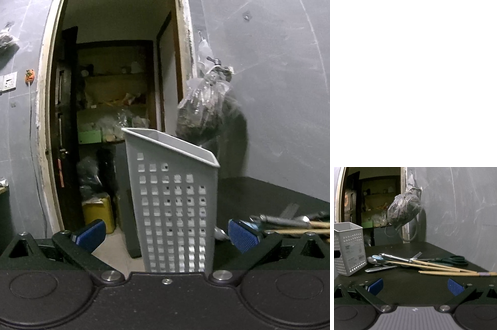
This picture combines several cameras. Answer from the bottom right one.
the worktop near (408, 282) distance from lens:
238 mm
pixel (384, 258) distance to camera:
333 mm
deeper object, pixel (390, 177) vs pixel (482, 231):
pixel (390, 177)
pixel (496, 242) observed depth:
229 mm
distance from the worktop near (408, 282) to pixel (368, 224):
2028 mm
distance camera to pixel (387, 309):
51 mm
